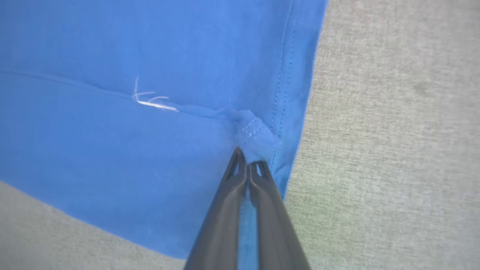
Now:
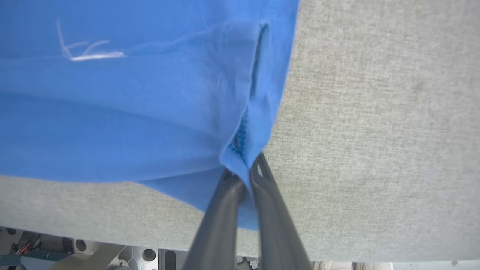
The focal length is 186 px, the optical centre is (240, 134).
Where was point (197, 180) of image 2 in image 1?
out of view
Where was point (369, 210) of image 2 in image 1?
out of view
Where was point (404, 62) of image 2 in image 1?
[429, 233]
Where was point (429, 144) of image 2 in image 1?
out of view
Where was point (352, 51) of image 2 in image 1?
[380, 224]
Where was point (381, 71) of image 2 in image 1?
[408, 240]
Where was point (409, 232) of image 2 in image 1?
out of view
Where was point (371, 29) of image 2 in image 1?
[399, 207]
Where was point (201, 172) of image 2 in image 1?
out of view
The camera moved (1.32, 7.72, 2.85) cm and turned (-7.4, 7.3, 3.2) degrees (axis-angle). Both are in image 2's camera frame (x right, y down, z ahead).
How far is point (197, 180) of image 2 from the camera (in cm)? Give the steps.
In image 1: out of view, so can't triangulate
Depth by eye ≈ 10.7 cm
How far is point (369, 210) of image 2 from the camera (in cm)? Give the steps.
In image 1: out of view, so can't triangulate
Depth by eye ≈ 11.5 cm
